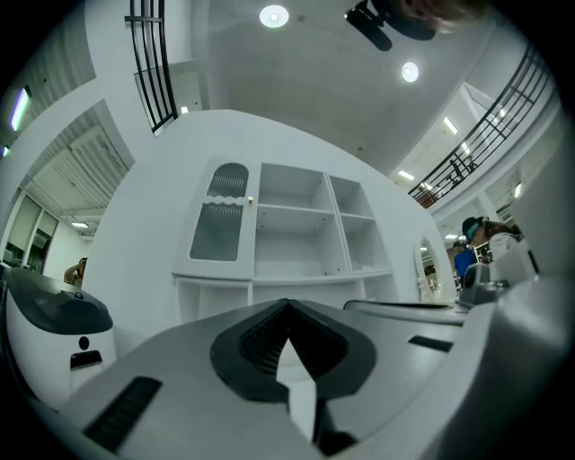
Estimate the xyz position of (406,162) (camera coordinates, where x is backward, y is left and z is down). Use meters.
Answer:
(-3.397, -4.001, -2.304)

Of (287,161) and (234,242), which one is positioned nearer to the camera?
(234,242)

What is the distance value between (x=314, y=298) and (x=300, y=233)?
1.291ft

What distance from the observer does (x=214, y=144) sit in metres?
1.12

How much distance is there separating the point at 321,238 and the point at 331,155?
112.8cm

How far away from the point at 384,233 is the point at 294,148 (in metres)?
1.21

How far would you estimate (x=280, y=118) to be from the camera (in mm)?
3453

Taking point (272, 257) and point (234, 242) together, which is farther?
point (272, 257)

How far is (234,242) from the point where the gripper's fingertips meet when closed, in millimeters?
426

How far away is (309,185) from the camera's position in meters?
0.89

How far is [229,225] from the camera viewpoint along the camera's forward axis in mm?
508

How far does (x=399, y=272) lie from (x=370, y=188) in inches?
34.79

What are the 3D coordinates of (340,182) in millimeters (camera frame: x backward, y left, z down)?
(-843, -351, -319)

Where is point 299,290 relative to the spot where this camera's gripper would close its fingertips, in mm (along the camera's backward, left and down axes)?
(-591, -59, 274)

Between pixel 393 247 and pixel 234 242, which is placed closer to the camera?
pixel 234 242

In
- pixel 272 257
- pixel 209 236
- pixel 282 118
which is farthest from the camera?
pixel 282 118

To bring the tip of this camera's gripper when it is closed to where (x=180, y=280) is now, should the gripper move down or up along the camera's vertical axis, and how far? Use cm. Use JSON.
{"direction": "down", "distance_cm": 12.3}

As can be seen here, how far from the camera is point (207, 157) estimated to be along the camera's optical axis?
101.6 cm

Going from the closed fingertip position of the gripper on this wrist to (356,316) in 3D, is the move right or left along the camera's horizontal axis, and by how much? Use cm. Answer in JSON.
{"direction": "right", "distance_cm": 3.5}

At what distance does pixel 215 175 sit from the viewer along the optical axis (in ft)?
1.98

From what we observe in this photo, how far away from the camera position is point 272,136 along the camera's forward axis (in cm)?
136.5

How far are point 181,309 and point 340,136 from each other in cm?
531.6

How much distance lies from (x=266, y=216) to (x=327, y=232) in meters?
0.33

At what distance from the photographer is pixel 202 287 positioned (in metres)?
0.58

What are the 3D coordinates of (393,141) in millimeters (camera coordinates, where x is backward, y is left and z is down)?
(-3280, -3485, -2921)

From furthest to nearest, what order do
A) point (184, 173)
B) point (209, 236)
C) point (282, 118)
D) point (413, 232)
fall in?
point (282, 118) → point (413, 232) → point (184, 173) → point (209, 236)

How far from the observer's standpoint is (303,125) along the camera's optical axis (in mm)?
3638
